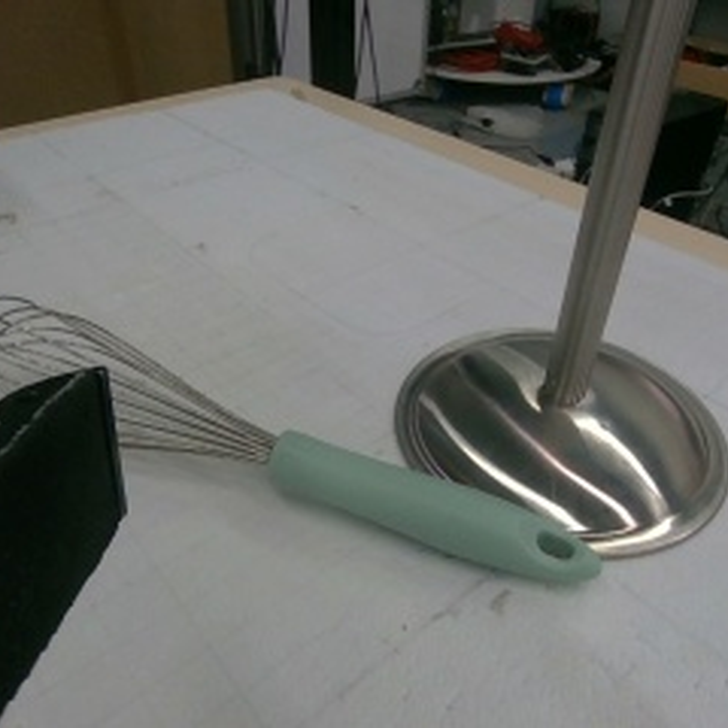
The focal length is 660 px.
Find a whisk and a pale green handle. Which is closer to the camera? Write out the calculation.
Whisk: pixel (19, 341), depth ≈ 35.3 cm
Pale green handle: pixel (456, 520), depth ≈ 23.4 cm
Compare the depths: 23.4 < 35.3
Closer to the camera: pale green handle
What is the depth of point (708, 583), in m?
0.235
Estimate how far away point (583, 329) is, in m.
0.263
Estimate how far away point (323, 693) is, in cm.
20.4
